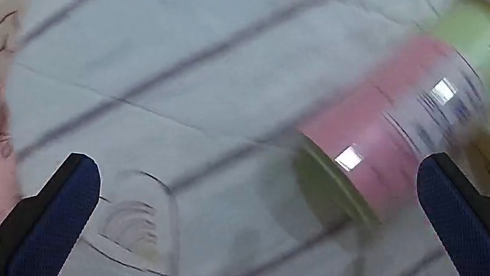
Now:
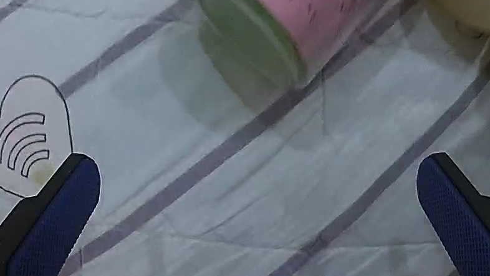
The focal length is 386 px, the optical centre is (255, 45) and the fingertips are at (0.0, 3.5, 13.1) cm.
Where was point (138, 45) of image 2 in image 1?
[240, 162]
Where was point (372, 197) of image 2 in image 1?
out of view
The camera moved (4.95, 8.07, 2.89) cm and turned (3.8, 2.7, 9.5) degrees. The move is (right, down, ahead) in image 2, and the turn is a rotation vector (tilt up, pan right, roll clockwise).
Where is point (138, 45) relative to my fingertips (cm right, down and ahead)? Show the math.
In image 1: (240, 162)
Lens distortion: small
Without the rotation = (240, 162) rotated by (-3.8, -2.7, -9.5) degrees = (243, 193)
Shift in y = 193 - 45 = 148 px
Pixels from centre = 193 - 45 = 148 px
Depth = (focal length * move down - pixels from centre * move ahead) / shift = (386 * 8.07 - 148 * 2.89) / 148 = (3115.02 - 427.72) / 148 = 2687.3 / 148 = 18.2 cm
Right of the camera ~ -5.7 cm
Down from the camera ~ 0.0 cm
Offset = (right, down, depth) - fingertips = (-5.7, 0.0, 18.2) - (0.0, 3.5, 13.1) = (-5.7, -3.5, 5.1) cm
Between the fingers? no
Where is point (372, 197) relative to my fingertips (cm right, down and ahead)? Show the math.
In image 1: out of view, so can't triangulate
Estimated depth ~ 16.2 cm
Right of the camera ~ 5.4 cm
Down from the camera ~ 7.0 cm
Offset = (right, down, depth) - fingertips = (5.4, 7.0, 16.2) - (0.0, 3.5, 13.1) = (5.4, 3.5, 3.1) cm
Between the fingers? no
